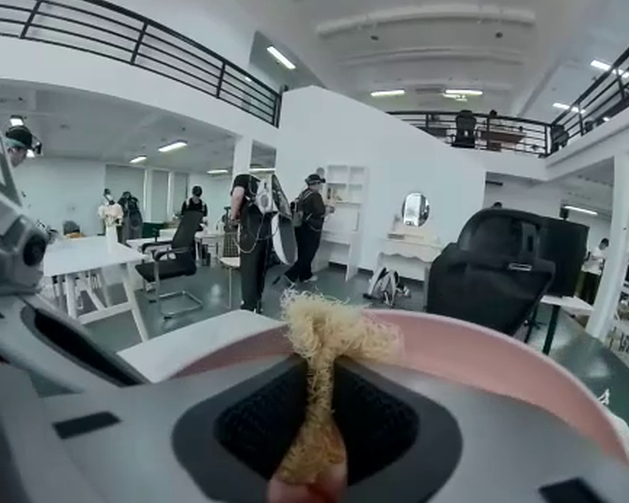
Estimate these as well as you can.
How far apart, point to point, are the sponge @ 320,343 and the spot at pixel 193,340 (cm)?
About 58.2 cm, straight-line.
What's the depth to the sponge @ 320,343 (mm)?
Approximately 101 mm.
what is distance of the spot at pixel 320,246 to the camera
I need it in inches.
It's 147.3 in away.
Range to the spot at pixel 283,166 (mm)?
3896 mm, roughly.
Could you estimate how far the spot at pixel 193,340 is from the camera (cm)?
That's 53.5 cm.
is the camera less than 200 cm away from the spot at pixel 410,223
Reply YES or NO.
NO
